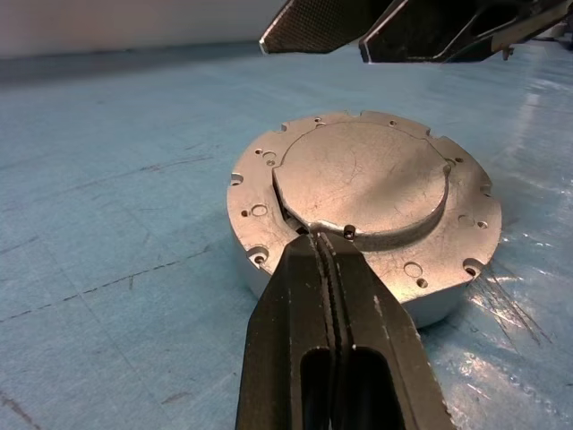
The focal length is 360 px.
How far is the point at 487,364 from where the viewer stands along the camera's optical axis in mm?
114

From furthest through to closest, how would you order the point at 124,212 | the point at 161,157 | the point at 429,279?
the point at 161,157, the point at 124,212, the point at 429,279

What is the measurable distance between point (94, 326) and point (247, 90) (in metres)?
0.314

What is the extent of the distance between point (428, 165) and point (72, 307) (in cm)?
14.2

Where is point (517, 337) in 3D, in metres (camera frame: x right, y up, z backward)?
(0.081, -0.042, -0.123)

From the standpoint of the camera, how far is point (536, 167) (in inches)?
9.63

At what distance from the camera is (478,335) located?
0.124 metres

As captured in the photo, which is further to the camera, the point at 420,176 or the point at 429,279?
the point at 420,176

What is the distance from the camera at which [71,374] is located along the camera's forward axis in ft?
0.344

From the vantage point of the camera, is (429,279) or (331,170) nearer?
(429,279)

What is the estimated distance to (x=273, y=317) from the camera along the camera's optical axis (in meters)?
0.065

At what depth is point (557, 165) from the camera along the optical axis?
249mm

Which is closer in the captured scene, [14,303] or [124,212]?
[14,303]

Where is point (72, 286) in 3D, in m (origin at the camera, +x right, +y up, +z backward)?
(-0.082, -0.026, -0.134)

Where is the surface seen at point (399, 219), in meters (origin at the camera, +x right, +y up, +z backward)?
(0.037, 0.000, -0.115)

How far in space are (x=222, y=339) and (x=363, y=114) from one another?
115 millimetres

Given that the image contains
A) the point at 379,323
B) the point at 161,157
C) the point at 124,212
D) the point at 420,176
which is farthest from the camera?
the point at 161,157

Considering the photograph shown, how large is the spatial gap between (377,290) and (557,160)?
0.868 ft

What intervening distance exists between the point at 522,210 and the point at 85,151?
0.272 m

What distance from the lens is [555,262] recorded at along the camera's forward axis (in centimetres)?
15.8

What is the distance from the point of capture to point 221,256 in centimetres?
15.2

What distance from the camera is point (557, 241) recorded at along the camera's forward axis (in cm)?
17.1

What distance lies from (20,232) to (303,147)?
13.5cm
